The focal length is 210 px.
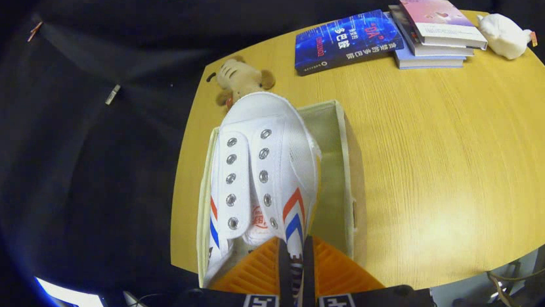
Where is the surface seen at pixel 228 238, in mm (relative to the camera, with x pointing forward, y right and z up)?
(131, -31, -64)

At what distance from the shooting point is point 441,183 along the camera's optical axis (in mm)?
271

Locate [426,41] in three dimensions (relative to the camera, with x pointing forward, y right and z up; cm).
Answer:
(29.2, 29.9, 26.4)

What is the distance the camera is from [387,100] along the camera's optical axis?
1.238 feet

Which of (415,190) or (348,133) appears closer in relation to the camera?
(348,133)

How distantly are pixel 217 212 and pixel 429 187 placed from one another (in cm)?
32.4

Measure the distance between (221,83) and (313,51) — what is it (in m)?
0.297

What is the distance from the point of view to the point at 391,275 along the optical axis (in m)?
0.256

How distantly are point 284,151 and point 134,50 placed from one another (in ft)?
3.420

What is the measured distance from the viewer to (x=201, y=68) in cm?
91.4

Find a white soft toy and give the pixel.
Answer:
(504,35)

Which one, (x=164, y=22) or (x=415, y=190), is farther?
(x=164, y=22)

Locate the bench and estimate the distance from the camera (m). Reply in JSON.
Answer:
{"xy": [452, 158], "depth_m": 0.273}

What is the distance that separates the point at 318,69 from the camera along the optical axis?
476mm

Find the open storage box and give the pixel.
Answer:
(343,172)

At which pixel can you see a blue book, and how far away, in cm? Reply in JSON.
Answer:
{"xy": [346, 41], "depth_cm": 41.9}

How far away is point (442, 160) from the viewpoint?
282mm

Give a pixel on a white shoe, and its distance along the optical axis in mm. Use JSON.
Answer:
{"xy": [261, 172], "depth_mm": 143}

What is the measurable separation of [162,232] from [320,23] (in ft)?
3.911

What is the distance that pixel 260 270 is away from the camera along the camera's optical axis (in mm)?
96

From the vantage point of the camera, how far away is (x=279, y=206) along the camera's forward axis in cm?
13.2

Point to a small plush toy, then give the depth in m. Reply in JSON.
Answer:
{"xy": [239, 77], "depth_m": 0.532}

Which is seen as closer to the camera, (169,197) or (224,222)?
(224,222)
